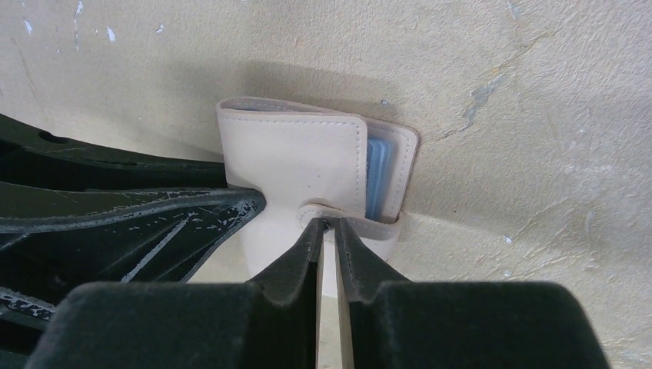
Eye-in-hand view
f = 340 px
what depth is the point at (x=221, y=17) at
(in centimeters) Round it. 15 cm
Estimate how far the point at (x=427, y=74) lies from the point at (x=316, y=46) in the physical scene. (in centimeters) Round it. 5 cm
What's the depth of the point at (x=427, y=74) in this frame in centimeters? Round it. 12 cm
